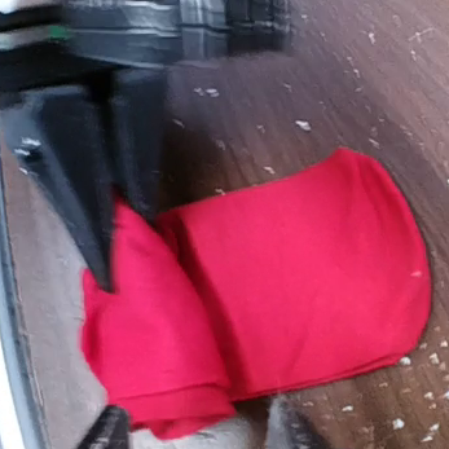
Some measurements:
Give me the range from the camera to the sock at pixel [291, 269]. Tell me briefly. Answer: The distance from the camera to the sock at pixel [291, 269] is 160 millimetres.
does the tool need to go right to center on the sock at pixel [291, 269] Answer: yes
